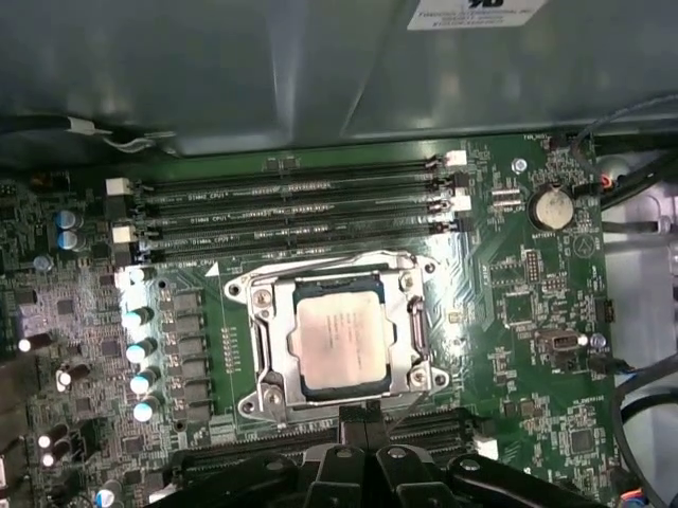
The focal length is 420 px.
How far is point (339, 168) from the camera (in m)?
0.199
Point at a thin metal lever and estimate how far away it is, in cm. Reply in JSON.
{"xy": [414, 323], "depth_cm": 20.0}
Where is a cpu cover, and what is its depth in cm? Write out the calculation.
Location: (273, 341)
Endpoints: (252, 349), (427, 325)
Span in the image = √((427 − 252)² + (349 − 325)²) = 177 px
Physical span ≈ 8.3 cm
Depth = focal length × physical span ÷ span in the image = 420 × 8.3 ÷ 177 = 19.7 cm
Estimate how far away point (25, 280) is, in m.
0.185
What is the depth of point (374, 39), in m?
0.104
